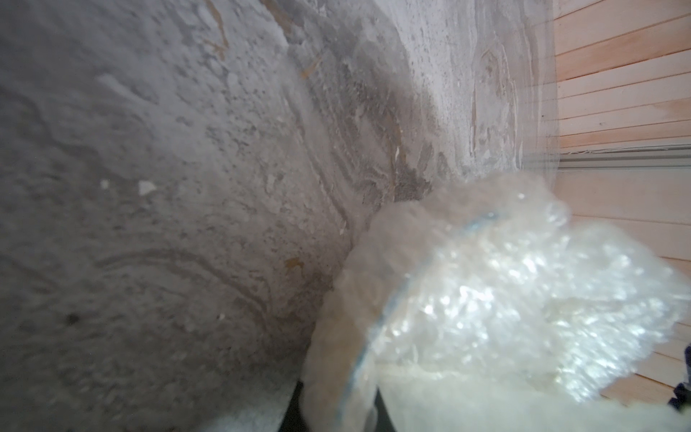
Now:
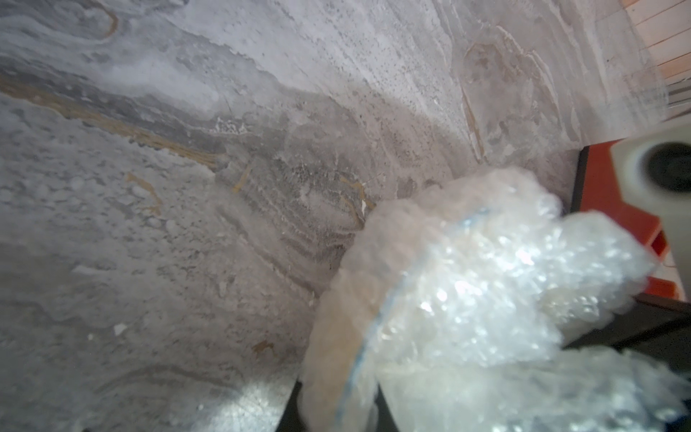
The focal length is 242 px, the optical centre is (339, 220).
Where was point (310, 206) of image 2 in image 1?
[360, 130]
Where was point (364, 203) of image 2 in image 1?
[398, 150]
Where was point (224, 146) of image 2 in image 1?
[303, 18]
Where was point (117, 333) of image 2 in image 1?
[142, 191]
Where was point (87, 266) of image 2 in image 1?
[119, 81]
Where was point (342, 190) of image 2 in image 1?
[386, 128]
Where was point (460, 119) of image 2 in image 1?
[468, 110]
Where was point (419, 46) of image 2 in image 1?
[459, 25]
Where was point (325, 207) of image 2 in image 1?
[371, 138]
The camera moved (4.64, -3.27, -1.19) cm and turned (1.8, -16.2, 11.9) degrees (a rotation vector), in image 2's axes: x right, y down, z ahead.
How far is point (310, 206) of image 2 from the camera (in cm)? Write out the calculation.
In image 1: (360, 130)
Lens distortion: small
Corrected for the turn = (360, 130) rotated by (-1.8, 16.2, -11.9) degrees = (412, 124)
Parallax in x = 412 - 310 = 102 px
Pixels from centre = 412 - 339 = 73 px
Depth = (focal length * move right - pixels from centre * move ahead) / parallax = (242 * 4.64 - 73 * (-1.19)) / 102 = (1122.88 - (-86.87)) / 102 = 1209.75 / 102 = 11.9 cm
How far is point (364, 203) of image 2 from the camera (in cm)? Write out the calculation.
In image 1: (398, 150)
Lens distortion: small
Corrected for the turn = (398, 150) rotated by (-1.8, 16.2, -11.9) degrees = (459, 132)
Parallax in x = 459 - 364 = 95 px
Pixels from centre = 459 - 339 = 120 px
Depth = (focal length * move right - pixels from centre * move ahead) / parallax = (242 * 4.64 - 120 * (-1.19)) / 95 = (1122.88 - (-142.8)) / 95 = 1265.68 / 95 = 13.3 cm
